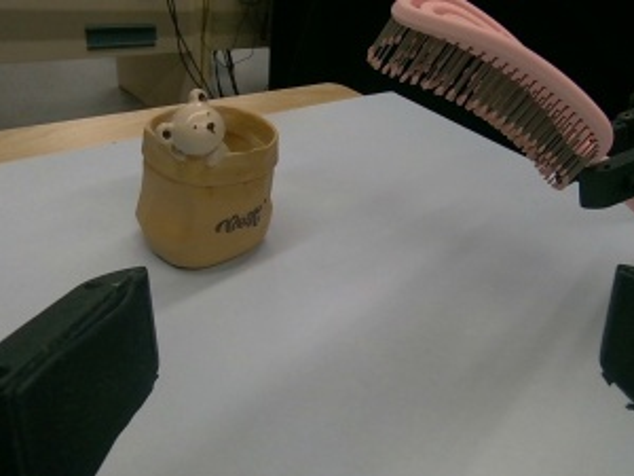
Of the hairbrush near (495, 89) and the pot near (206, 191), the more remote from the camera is the pot.
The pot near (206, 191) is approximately 2.9 in in width.
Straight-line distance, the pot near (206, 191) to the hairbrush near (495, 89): 6.1 in.
